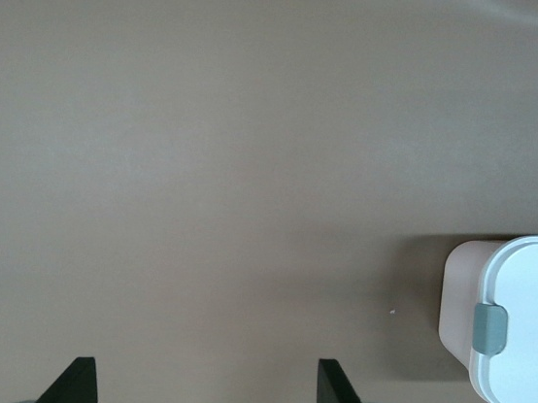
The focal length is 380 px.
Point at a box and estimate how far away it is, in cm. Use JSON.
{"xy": [500, 325], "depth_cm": 46.9}
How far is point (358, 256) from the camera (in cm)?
62.6
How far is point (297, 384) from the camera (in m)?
0.658
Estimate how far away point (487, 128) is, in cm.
59.6
